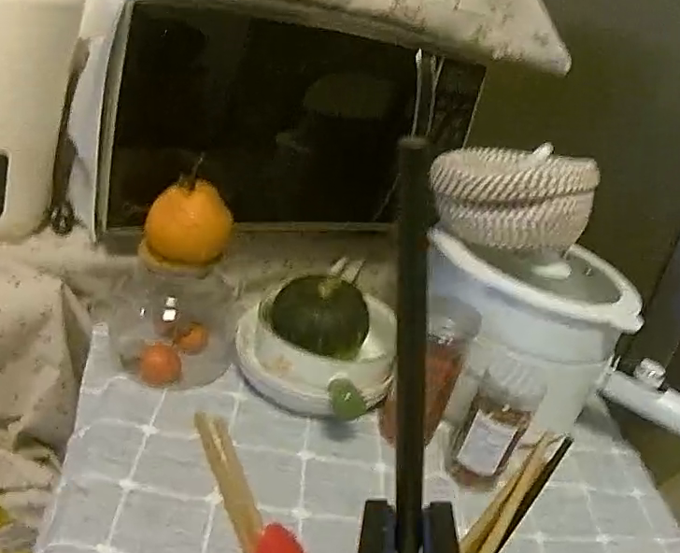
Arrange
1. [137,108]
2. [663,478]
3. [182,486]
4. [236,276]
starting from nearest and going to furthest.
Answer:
[182,486] < [137,108] < [236,276] < [663,478]

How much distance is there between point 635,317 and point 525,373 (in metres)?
0.137

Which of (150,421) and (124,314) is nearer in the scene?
(150,421)

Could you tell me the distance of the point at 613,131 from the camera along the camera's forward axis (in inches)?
28.81

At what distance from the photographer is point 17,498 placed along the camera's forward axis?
574 mm

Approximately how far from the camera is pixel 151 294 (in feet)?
1.746

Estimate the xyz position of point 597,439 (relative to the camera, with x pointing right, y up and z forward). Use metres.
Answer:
(0.302, -0.186, 0.607)

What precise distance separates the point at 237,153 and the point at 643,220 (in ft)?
1.716

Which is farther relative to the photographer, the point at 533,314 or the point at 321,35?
the point at 321,35

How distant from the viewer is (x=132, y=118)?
0.521 metres

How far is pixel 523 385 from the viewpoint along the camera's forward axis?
471mm

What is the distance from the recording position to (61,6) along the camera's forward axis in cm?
50.9

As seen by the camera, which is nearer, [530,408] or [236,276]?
[530,408]

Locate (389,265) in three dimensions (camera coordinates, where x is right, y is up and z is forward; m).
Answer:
(0.069, 0.016, 0.805)

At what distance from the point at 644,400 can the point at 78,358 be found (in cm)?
61.7

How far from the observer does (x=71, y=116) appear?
60.2cm

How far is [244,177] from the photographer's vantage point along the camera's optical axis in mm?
615

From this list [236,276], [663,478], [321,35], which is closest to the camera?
[321,35]

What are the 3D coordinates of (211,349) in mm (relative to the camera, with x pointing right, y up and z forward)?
(-137, -75, 599)

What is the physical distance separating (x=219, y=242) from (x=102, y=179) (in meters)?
0.149

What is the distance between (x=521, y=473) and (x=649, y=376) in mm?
379

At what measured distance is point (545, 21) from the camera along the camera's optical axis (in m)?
0.643

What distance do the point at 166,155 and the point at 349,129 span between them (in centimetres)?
20.9
